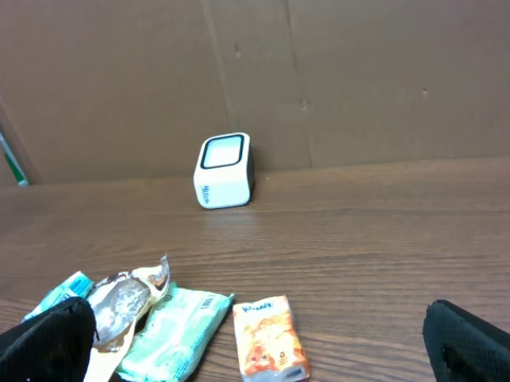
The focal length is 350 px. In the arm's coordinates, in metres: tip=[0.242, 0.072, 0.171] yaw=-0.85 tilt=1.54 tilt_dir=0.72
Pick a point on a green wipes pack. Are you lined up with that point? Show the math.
Green wipes pack: at (162, 359)
Where the gripper would land if lowered vertically: below the picture
Offset right in the picture ≈ -0.115 m
Offset up in the picture ≈ 0.119 m
Picture right, in the arm's axes = (cos(yaw), sin(yaw)) = (cos(-0.85), sin(-0.85)) = (0.660, -0.751)
Picture up, in the arm's axes = (-sin(yaw), cos(yaw)) = (0.751, 0.660)
Move = offset right * picture right + offset up * picture up = -0.115 * (0.660, -0.751) + 0.119 * (0.751, 0.660) = (0.013, 0.165) m
Goal = tip + move = (0.242, 0.072) + (0.013, 0.165) = (0.255, 0.237) m
Length of the move = sqrt(0.013^2 + 0.165^2) = 0.166 m
Lined up (within 0.02 m)? 0.166 >= 0.02, so no
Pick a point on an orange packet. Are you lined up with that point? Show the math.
Orange packet: at (272, 359)
Where the gripper would land if lowered vertically: below the picture
Offset right in the picture ≈ -0.024 m
Offset up in the picture ≈ 0.108 m
Picture right, in the arm's axes = (cos(yaw), sin(yaw)) = (cos(-0.85), sin(-0.85)) = (0.660, -0.751)
Picture up, in the arm's axes = (-sin(yaw), cos(yaw)) = (0.751, 0.660)
Move = offset right * picture right + offset up * picture up = -0.024 * (0.660, -0.751) + 0.108 * (0.751, 0.660) = (0.065, 0.089) m
Goal = tip + move = (0.242, 0.072) + (0.065, 0.089) = (0.307, 0.161) m
Length of the move = sqrt(0.065^2 + 0.089^2) = 0.110 m
Lined up (within 0.02 m)? 0.110 >= 0.02, so no
